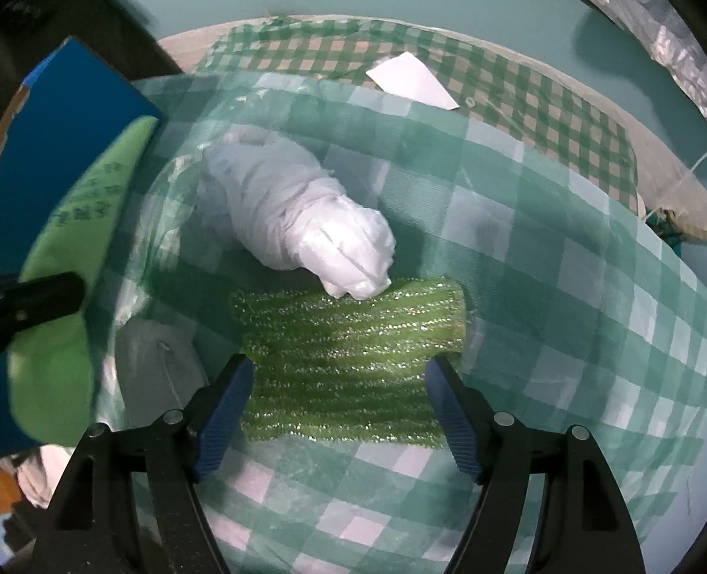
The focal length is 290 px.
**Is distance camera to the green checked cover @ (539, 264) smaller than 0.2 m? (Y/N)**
Y

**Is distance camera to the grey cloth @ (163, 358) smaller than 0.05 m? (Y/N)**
N

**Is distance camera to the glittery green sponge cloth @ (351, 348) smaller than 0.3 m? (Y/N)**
Y

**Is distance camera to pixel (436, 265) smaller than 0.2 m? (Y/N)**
Y

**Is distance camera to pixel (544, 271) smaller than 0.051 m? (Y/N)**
N

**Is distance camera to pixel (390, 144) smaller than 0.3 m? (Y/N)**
Y

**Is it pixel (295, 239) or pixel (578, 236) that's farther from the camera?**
pixel (578, 236)

